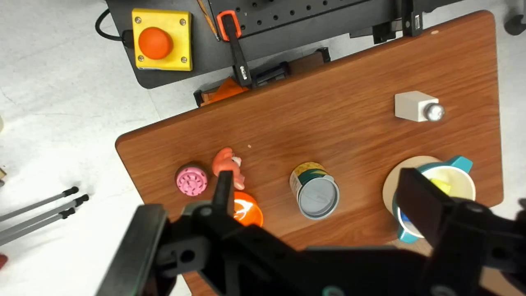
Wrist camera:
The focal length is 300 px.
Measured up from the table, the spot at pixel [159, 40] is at 5.1 cm.
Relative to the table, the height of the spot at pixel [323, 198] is 5.6 cm.
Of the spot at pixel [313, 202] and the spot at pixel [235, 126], the spot at pixel [313, 202] is higher.
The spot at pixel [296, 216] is 0.0 cm above the table.
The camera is 45.0 cm above the table.
